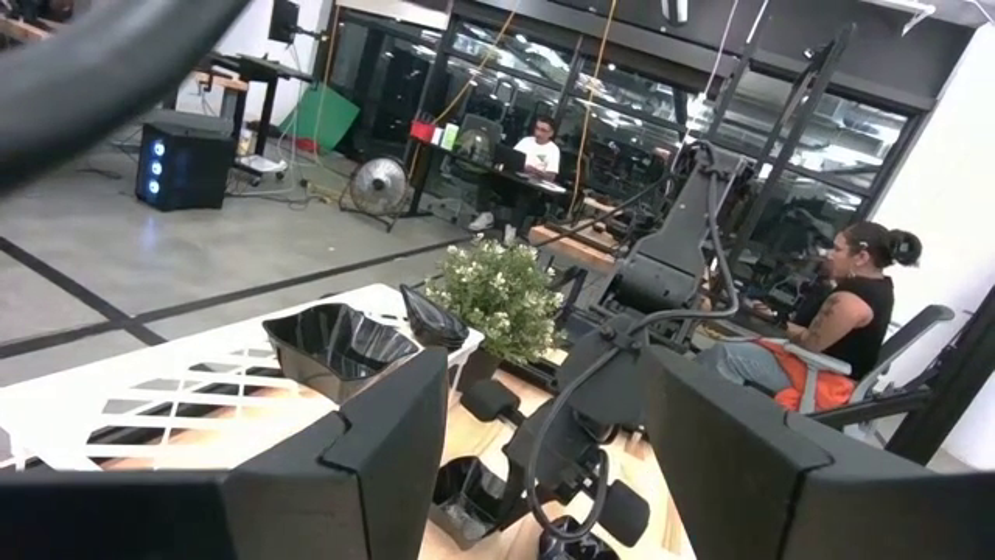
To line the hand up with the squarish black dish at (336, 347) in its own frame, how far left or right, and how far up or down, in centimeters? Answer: Left: 13.7cm and down: 12.1cm
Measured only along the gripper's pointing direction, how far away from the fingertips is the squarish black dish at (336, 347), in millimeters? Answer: 250mm
